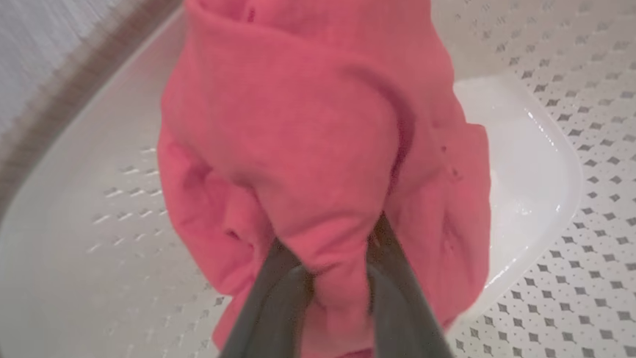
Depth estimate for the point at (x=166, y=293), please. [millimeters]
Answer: 208
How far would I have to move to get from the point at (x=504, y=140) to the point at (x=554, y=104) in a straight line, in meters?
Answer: 0.045
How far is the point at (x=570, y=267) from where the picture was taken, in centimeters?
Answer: 20.7
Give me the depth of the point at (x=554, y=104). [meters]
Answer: 0.188
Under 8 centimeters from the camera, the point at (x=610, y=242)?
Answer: No.
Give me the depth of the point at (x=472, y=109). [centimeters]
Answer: 23.2
